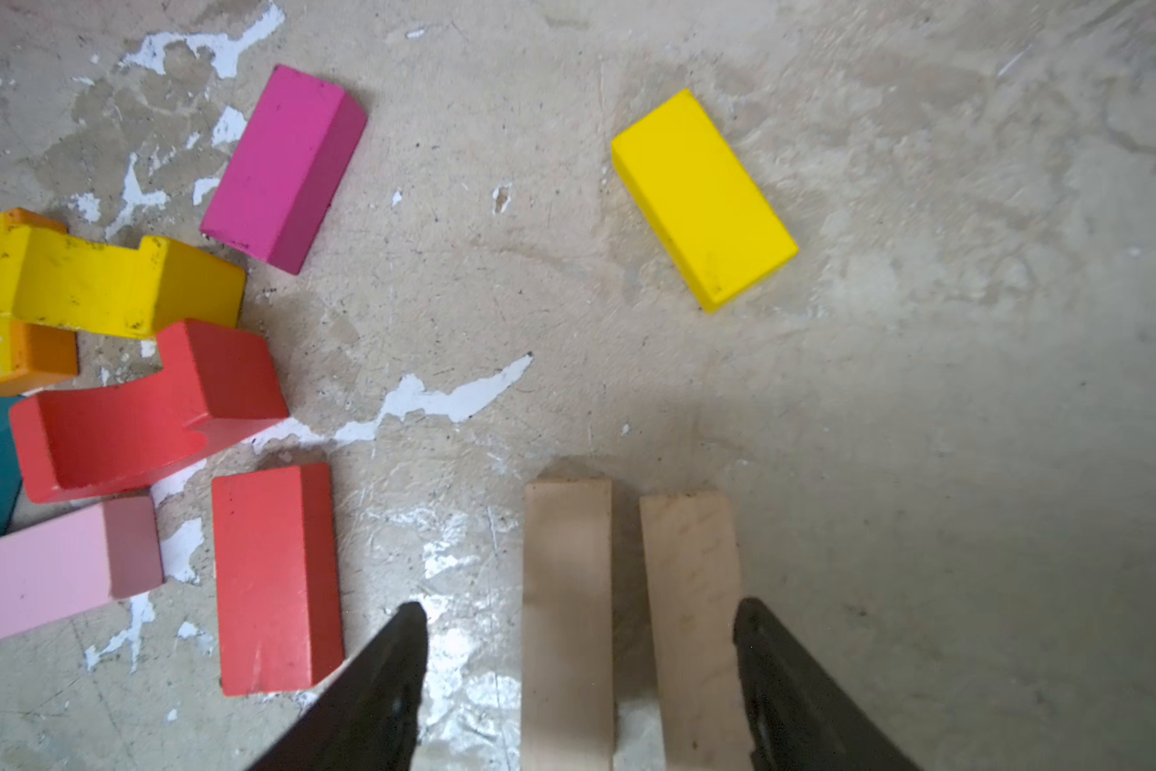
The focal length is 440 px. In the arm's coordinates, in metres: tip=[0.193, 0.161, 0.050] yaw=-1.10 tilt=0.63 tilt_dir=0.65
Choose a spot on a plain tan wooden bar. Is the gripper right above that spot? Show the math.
Plain tan wooden bar: at (568, 647)
Where the gripper would land: (584, 595)
Gap right in the picture ≈ -0.004 m
Gap up in the picture ≈ -0.012 m
Picture right, in the arm's axes = (cos(yaw), sin(yaw)) = (cos(-1.10), sin(-1.10)) = (0.454, -0.891)
Picture up, in the arm's axes = (-sin(yaw), cos(yaw)) = (0.891, 0.454)
Move = gap right · picture right + gap up · picture up = -0.004 · (0.454, -0.891) + (-0.012) · (0.891, 0.454) = (-0.013, -0.002) m
Goal = tip + move = (0.193, 0.161) + (-0.013, -0.002) = (0.180, 0.159) m
Length of the move = √((-0.013)² + (-0.002)²) = 0.013 m
Lined up (within 0.02 m)? 0.013 < 0.02, so yes
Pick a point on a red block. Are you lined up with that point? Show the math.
Red block: at (281, 647)
Where the gripper would land: (584, 595)
Gap right in the picture ≈ -0.090 m
Gap up in the picture ≈ -0.017 m
Picture right, in the arm's axes = (cos(yaw), sin(yaw)) = (cos(-1.10), sin(-1.10)) = (0.454, -0.891)
Picture up, in the arm's axes = (-sin(yaw), cos(yaw)) = (0.891, 0.454)
Move = gap right · picture right + gap up · picture up = -0.090 · (0.454, -0.891) + (-0.017) · (0.891, 0.454) = (-0.056, 0.072) m
Goal = tip + move = (0.193, 0.161) + (-0.056, 0.072) = (0.137, 0.233) m
Length of the move = √((-0.056)² + 0.072²) = 0.091 m
Lined up (within 0.02 m)? 0.091 ≥ 0.02, so no
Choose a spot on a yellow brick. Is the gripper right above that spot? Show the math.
Yellow brick: at (699, 198)
Where the gripper would land: (584, 595)
Gap right in the picture ≈ 0.035 m
Gap up in the picture ≈ 0.104 m
Picture right, in the arm's axes = (cos(yaw), sin(yaw)) = (cos(-1.10), sin(-1.10)) = (0.454, -0.891)
Picture up, in the arm's axes = (-sin(yaw), cos(yaw)) = (0.891, 0.454)
Move = gap right · picture right + gap up · picture up = 0.035 · (0.454, -0.891) + 0.104 · (0.891, 0.454) = (0.109, 0.016) m
Goal = tip + move = (0.193, 0.161) + (0.109, 0.016) = (0.302, 0.177) m
Length of the move = √(0.109² + 0.016²) = 0.110 m
Lined up (within 0.02 m)? 0.110 ≥ 0.02, so no
